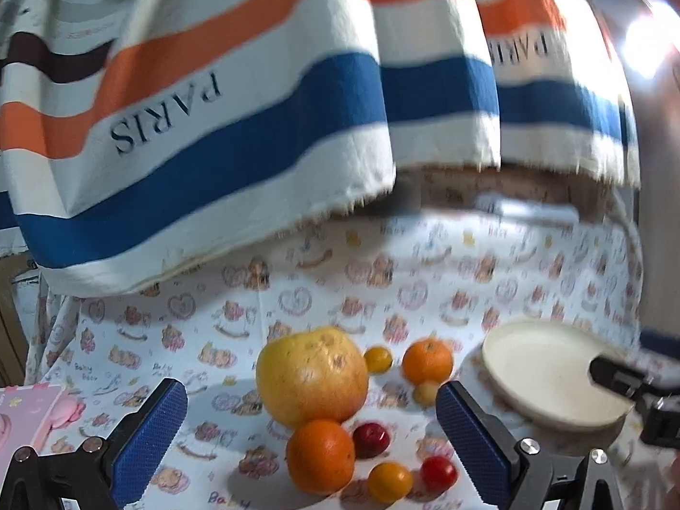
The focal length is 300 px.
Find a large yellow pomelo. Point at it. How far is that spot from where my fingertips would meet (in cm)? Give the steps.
Where the fingertips would meet: at (308, 372), depth ≈ 13.1 cm
Large yellow pomelo: at (311, 375), depth ≈ 18.6 cm
Ahead = object depth − fingertip depth = 18.6 − 13.1 = 5.5 cm
Right of the fingertips ≈ 0.2 cm
Down from the fingertips ≈ 1.6 cm
Total distance = √(ahead² + right² + down²) = √(5.5² + 0.2² + 1.6²) = 5.7 cm
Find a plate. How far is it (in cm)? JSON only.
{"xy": [536, 362], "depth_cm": 24.6}
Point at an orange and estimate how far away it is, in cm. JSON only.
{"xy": [320, 451], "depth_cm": 15.2}
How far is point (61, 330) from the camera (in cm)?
31.3
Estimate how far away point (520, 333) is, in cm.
28.9
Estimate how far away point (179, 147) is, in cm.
22.7
